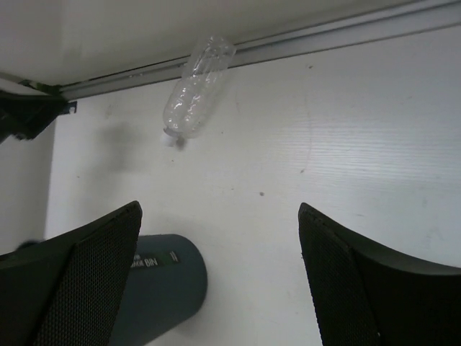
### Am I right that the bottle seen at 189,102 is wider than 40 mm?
yes

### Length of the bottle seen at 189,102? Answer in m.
approx. 0.220 m

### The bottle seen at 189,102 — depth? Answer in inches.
approx. 19.6 in

